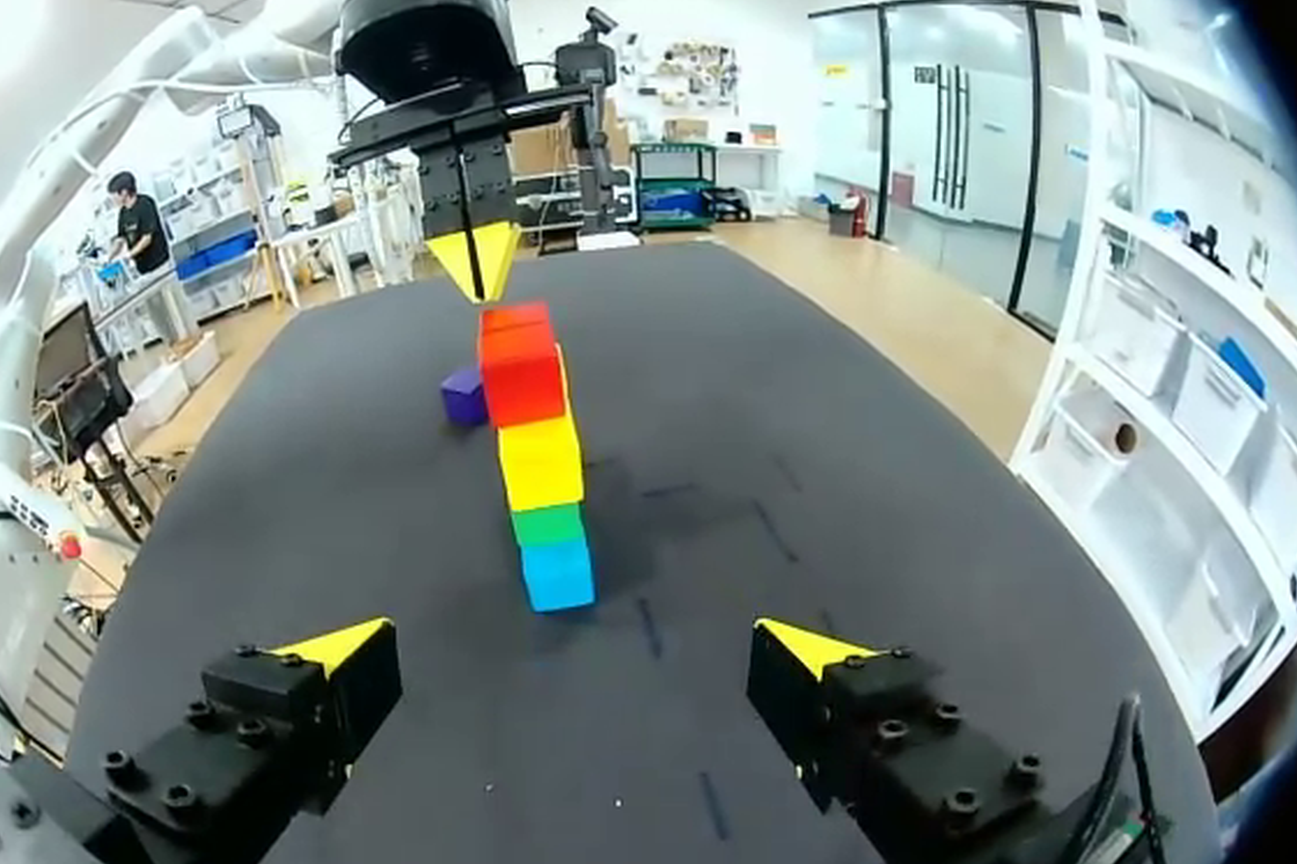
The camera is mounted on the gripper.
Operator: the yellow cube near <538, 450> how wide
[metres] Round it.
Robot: Best guess: 0.03 m.
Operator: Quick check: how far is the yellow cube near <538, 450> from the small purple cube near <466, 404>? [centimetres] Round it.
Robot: roughly 18 cm
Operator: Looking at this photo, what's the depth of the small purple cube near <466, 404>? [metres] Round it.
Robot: Around 0.35 m.
